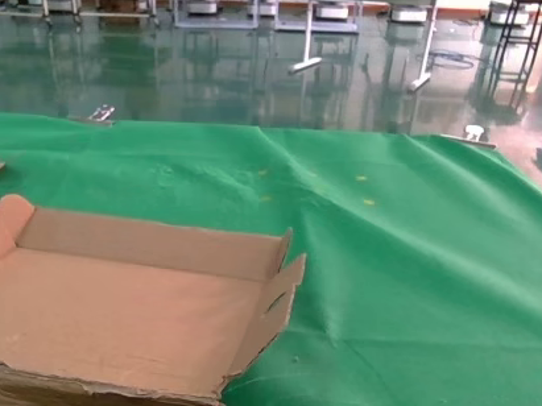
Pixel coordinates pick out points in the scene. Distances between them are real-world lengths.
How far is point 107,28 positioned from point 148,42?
2.206 feet

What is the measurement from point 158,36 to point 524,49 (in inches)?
120.27

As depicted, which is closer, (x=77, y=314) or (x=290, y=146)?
(x=77, y=314)

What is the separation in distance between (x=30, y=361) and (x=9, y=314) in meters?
0.066

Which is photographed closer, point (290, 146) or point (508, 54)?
point (290, 146)

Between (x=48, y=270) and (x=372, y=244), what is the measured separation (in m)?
0.278

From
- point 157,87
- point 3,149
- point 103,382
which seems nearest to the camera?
point 103,382

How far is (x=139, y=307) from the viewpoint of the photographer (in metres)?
0.345

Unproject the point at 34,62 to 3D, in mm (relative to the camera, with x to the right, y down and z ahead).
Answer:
(-1762, -1052, 3794)

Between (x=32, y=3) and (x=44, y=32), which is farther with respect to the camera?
(x=32, y=3)

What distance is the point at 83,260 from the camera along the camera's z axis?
416 mm

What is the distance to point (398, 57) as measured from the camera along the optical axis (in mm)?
4178

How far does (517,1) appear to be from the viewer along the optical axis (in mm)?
4221

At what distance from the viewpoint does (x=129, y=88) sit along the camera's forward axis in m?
3.371

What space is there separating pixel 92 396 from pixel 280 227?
27.1cm

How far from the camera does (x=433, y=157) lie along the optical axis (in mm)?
656

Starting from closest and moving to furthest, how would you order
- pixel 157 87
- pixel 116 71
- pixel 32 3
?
pixel 157 87 < pixel 116 71 < pixel 32 3

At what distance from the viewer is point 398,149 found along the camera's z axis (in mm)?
679

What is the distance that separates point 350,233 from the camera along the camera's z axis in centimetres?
48.6

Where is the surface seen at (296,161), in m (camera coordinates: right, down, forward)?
(0.028, -0.048, 0.627)

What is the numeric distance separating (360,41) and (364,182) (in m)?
4.188

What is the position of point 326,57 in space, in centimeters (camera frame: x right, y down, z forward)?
(41.2, -110.5, 412.0)

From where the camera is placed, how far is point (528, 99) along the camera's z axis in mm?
3510
